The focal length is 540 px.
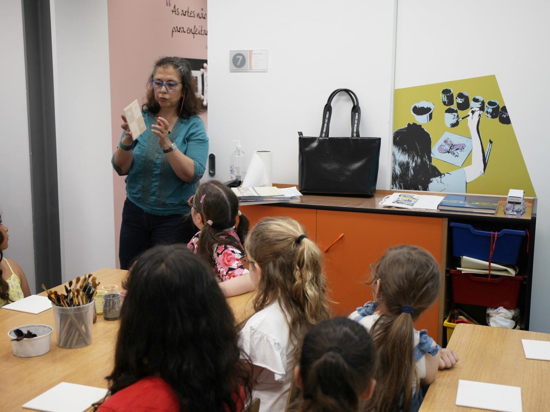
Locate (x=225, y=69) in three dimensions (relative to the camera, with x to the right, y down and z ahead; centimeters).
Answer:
(-32, -87, 342)

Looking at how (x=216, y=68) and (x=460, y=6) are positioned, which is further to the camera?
(x=216, y=68)

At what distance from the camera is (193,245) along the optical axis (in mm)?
2414

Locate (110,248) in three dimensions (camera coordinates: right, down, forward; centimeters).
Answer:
(-120, 31, 394)

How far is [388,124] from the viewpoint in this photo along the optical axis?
10.1 ft

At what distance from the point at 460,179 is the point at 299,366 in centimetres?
233

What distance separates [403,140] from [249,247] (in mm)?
1715

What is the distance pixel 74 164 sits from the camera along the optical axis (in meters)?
3.77

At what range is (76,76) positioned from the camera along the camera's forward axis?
3669mm

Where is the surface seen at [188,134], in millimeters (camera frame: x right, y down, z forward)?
(-458, -378, 2854)

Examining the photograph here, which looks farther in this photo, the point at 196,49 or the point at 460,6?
the point at 196,49

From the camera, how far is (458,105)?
300cm

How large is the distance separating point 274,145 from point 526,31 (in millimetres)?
1522

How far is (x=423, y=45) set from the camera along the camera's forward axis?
3021mm

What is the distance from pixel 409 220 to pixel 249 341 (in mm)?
1400

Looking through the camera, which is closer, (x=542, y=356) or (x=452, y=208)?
(x=542, y=356)

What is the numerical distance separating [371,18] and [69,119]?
2100 mm

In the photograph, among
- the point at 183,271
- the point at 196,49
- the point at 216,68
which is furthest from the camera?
the point at 196,49

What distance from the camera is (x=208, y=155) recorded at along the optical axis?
11.0 feet

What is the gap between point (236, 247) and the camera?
7.36 feet

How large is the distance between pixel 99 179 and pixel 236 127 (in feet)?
3.63

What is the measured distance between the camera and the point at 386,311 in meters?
1.55

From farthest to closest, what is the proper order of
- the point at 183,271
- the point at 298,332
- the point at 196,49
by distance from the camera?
1. the point at 196,49
2. the point at 298,332
3. the point at 183,271
